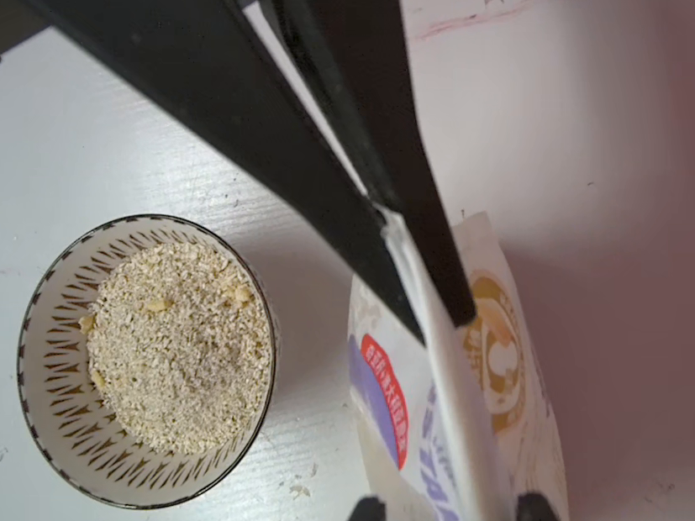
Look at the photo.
Q: does the spot at (89, 302) exceed 0.14 m in distance from the camera
(1) Yes
(2) No
A: 1
Q: How far away from the viewer does the spot at (214, 243) sit?
(1) 0.05 m
(2) 0.08 m
(3) 0.15 m
(4) 0.26 m
A: 4
Q: I want to know how far the spot at (209, 258) is from the camera.
(1) 0.12 m
(2) 0.18 m
(3) 0.27 m
A: 3
Q: How far into the scene is the spot at (680, 505), counting from the camera?
(1) 0.12 m
(2) 1.27 m
(3) 0.58 m
(4) 0.26 m
A: 4
Q: I want to know how far the spot at (22, 279) is from the camera.
(1) 0.34 m
(2) 0.16 m
A: 1
